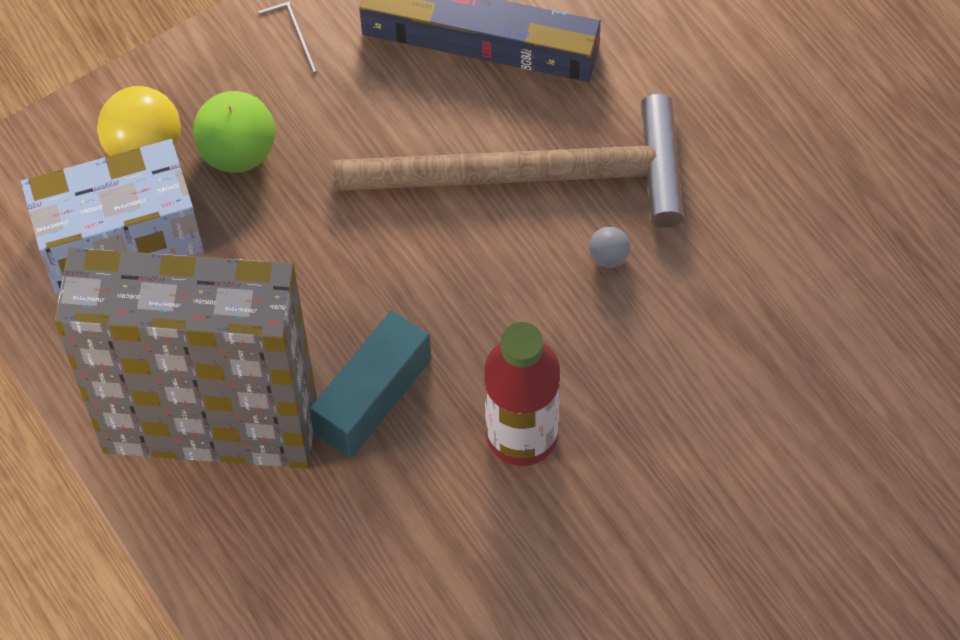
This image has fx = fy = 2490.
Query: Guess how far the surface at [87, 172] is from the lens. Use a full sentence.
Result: The camera sees the surface at [87, 172] at a depth of 1.95m.
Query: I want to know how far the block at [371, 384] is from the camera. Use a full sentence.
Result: In this image, the depth of the block at [371, 384] is roughly 1.90m.
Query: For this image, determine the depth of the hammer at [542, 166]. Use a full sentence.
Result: The range from the camera to the hammer at [542, 166] is 2.01m.
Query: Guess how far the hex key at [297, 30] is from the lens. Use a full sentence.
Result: The hex key at [297, 30] lies at roughly 2.10m from the camera.
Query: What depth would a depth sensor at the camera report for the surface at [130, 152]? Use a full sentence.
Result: By my estimate, the surface at [130, 152] is 1.96m from the camera.
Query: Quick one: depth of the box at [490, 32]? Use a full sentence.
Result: The camera depth at the box at [490, 32] is 2.05m.
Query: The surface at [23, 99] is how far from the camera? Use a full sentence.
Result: Looking through the camera, the surface at [23, 99] is about 3.14m away.
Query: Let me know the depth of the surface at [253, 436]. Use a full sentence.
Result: Along the camera's viewing axis, the surface at [253, 436] is 1.87m out.
